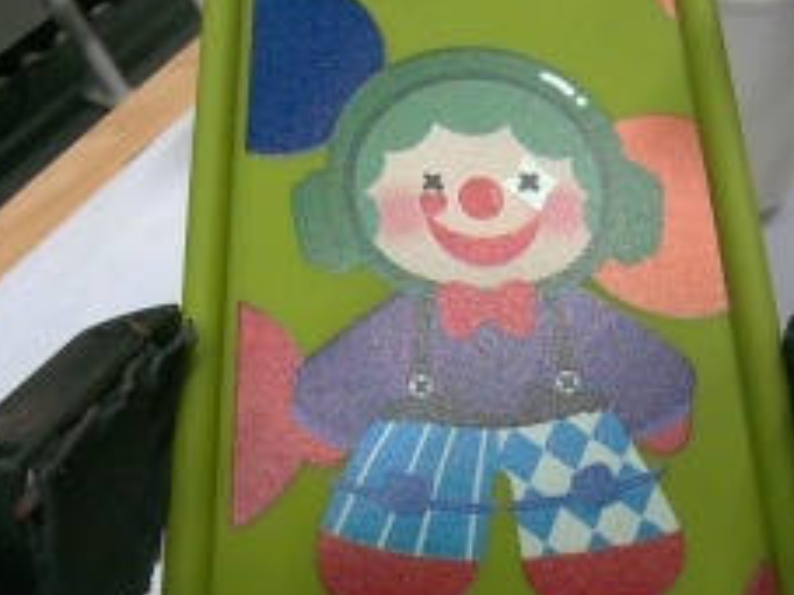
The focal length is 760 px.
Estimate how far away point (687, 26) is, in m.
0.102
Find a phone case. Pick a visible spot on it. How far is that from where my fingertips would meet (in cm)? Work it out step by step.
Where the fingertips would meet: at (473, 380), depth: about 11.4 cm
Phone case: at (487, 551), depth: about 8.3 cm
Forward = object depth - fingertip depth = 8.3 - 11.4 = -3.1 cm
Right of the fingertips: about -0.1 cm
Down from the fingertips: about 1.7 cm
Distance = sqrt(forward^2 + right^2 + down^2) = sqrt((-3.1)^2 + (-0.1)^2 + 1.7^2) = 3.5 cm
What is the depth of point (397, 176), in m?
0.096
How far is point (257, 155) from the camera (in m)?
0.096
